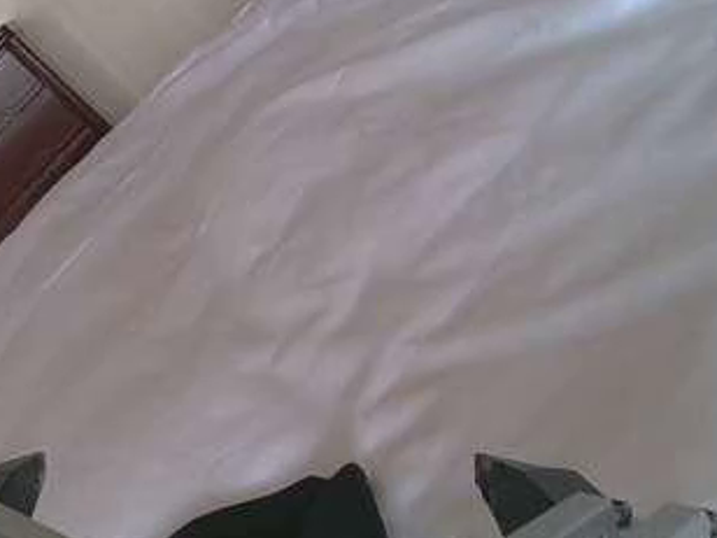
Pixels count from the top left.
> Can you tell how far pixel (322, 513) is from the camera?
15.3 in.
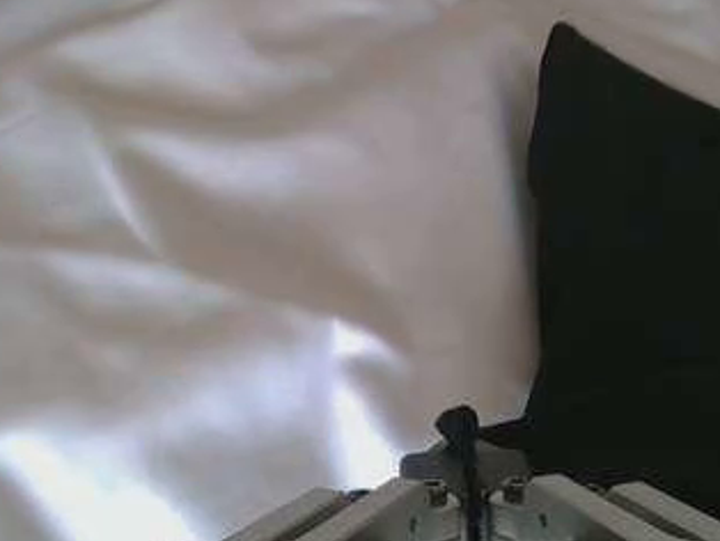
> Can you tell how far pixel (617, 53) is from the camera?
16.4 in.
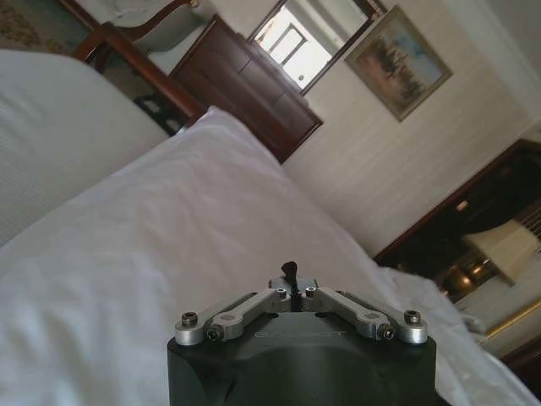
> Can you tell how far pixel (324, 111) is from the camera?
123.3 in.
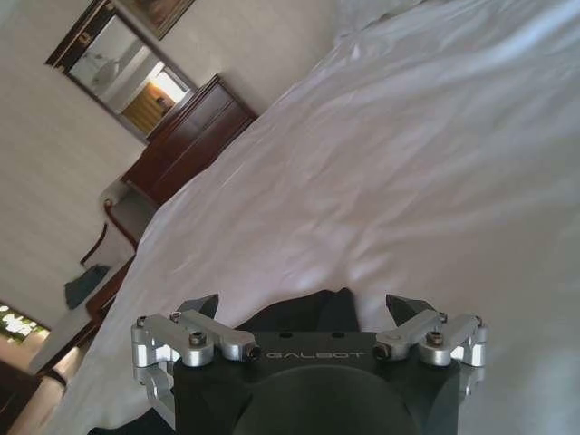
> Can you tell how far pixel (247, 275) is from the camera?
18.0 in.
